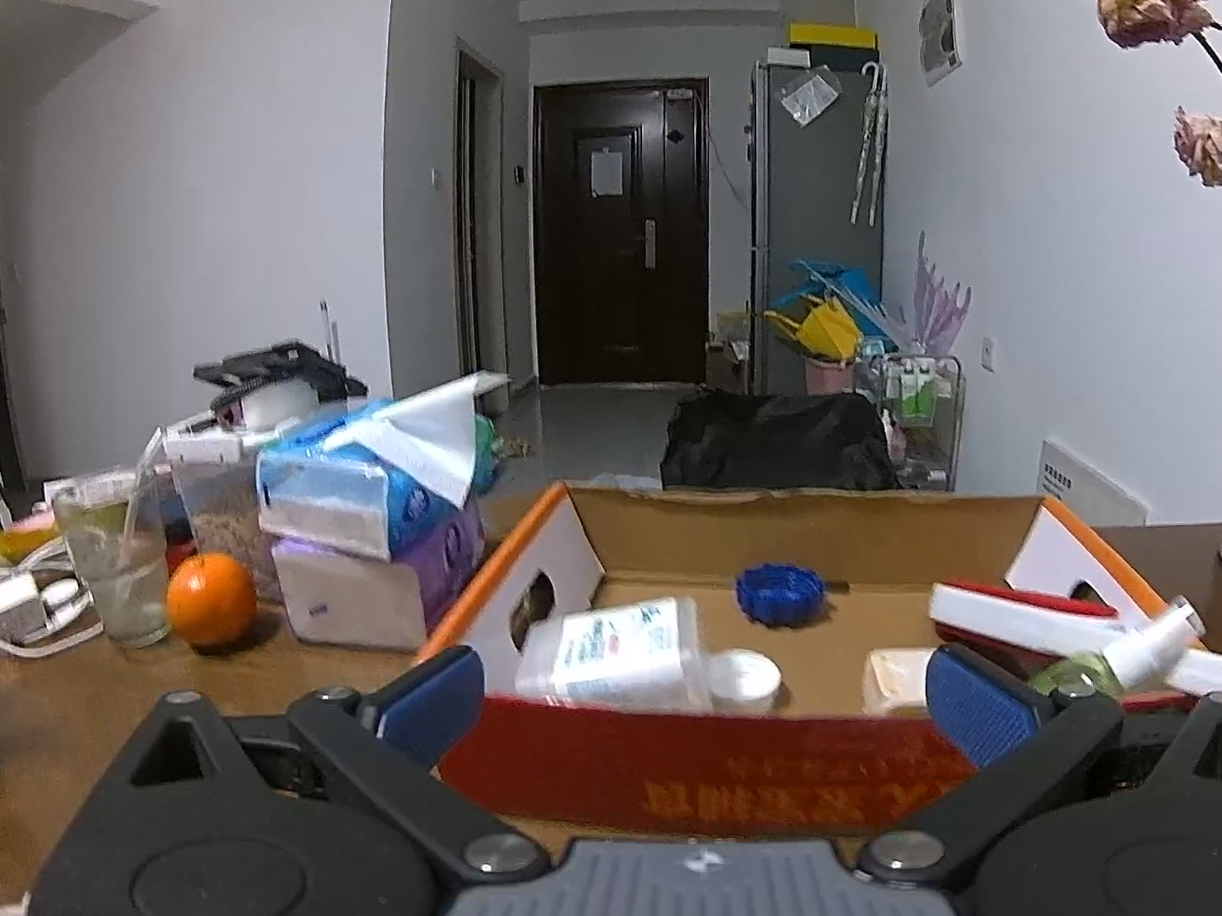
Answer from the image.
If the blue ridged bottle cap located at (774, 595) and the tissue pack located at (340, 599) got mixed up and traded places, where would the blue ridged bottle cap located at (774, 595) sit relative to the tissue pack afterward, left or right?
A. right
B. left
B. left
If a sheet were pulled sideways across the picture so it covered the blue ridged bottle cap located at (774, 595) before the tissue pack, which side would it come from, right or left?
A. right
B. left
A. right
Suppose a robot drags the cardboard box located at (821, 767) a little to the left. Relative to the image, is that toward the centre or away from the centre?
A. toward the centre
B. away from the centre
A. toward the centre
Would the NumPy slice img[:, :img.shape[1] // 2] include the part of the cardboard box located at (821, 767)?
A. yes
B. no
B. no
